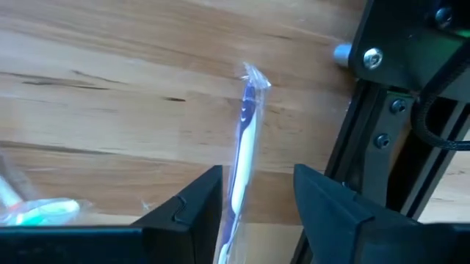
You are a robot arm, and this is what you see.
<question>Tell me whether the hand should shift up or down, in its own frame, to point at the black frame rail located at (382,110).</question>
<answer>up</answer>
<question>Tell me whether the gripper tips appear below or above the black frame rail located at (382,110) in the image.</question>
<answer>below</answer>
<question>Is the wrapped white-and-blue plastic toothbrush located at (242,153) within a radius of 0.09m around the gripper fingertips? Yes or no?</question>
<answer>yes</answer>
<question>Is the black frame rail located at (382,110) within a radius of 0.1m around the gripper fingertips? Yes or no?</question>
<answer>yes</answer>
